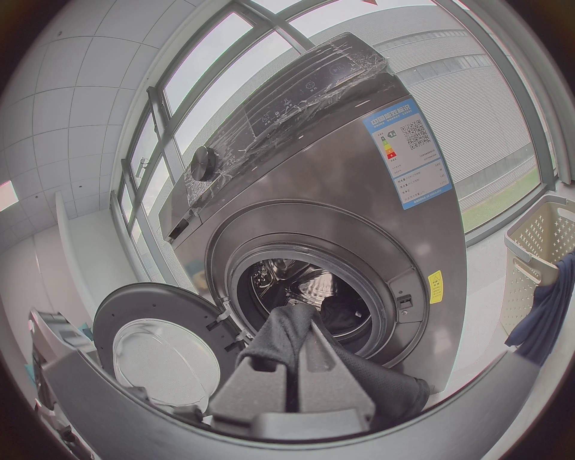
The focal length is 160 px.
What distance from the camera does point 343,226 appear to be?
0.189 m

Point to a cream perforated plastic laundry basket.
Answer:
(534, 252)

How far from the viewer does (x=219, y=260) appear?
314 mm

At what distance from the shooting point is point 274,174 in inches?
7.72

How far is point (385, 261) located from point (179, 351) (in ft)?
1.442

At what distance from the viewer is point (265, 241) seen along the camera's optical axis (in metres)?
0.249

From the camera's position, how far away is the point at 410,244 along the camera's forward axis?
15.6cm

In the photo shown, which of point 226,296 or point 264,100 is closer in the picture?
point 264,100

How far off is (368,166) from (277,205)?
4.91 inches

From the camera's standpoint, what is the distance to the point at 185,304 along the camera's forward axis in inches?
11.87

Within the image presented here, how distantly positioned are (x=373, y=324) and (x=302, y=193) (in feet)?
0.776

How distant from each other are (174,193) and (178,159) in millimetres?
1456

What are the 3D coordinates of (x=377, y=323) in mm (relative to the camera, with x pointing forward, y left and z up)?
(206, -145, -153)

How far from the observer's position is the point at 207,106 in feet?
3.474

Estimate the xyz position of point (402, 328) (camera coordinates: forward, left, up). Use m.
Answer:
(0.193, -0.188, -0.164)

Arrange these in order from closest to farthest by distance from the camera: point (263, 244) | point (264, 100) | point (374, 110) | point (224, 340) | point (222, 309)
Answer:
point (374, 110) < point (264, 100) < point (263, 244) < point (224, 340) < point (222, 309)

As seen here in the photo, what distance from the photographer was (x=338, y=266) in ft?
0.673

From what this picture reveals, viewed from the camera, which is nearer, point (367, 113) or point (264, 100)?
point (367, 113)
